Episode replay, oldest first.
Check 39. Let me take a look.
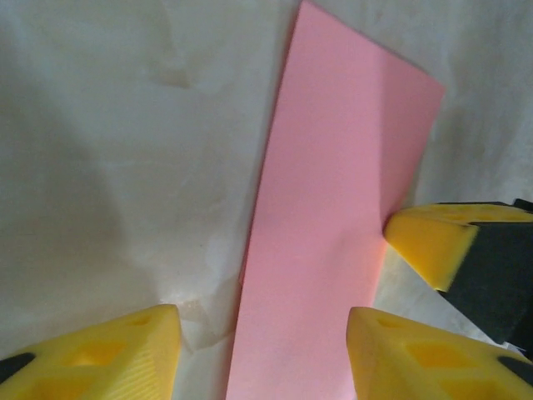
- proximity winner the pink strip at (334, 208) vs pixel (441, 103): pink strip at (334, 208)
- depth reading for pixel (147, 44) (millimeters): 78
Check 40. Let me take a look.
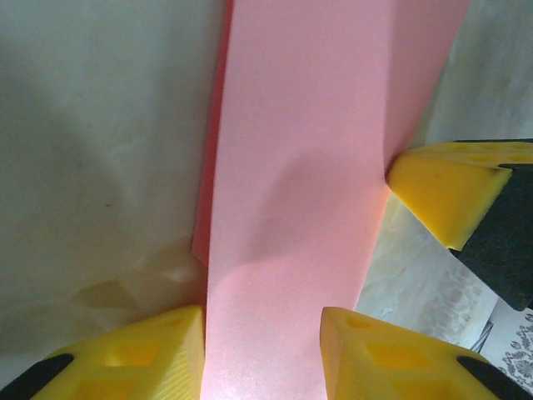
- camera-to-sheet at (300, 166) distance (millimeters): 102
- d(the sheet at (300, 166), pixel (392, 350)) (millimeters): 56
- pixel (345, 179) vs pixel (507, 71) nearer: pixel (345, 179)
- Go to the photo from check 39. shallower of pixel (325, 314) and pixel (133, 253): pixel (133, 253)
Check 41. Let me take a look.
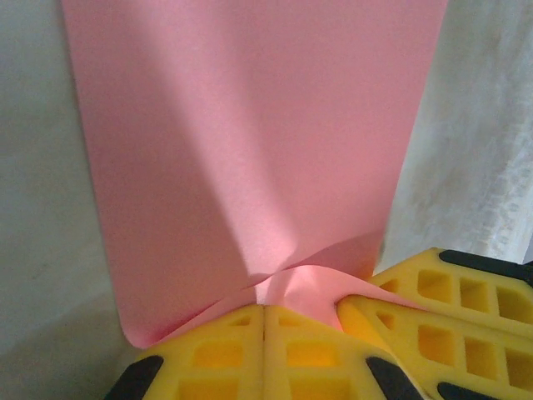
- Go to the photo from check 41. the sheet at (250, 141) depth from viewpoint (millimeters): 75
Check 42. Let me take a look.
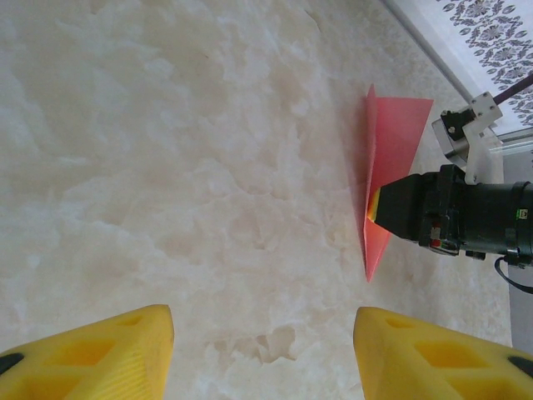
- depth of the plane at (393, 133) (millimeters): 361
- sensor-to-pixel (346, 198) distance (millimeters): 332
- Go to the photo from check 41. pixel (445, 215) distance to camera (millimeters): 182
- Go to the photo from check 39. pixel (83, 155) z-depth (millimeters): 75
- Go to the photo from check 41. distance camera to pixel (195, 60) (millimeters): 60
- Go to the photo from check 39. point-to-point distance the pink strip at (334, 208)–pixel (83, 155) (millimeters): 98
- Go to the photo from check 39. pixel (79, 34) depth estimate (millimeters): 69
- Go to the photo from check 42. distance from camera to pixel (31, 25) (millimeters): 174
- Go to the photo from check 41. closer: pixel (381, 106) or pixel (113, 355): pixel (113, 355)
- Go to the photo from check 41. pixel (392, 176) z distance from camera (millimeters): 124
